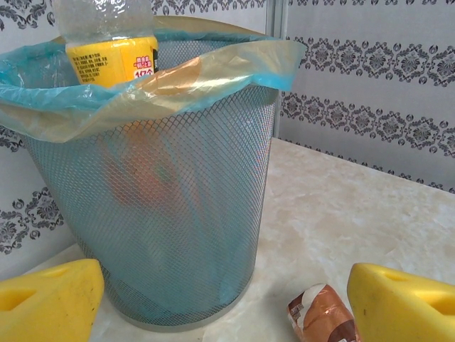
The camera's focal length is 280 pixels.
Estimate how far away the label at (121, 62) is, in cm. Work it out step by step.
Actual size ≈ 5.9 cm
Edges: (74, 69), (156, 57)
Size in the image = √((156 − 74)² + (69 − 57)²) = 83 px
Distance = focal length × actual size ÷ size in the image = 280 × 5.9 ÷ 83 = 19.9 cm
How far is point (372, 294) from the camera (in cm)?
8.0
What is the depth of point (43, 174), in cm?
21.8
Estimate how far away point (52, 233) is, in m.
0.422
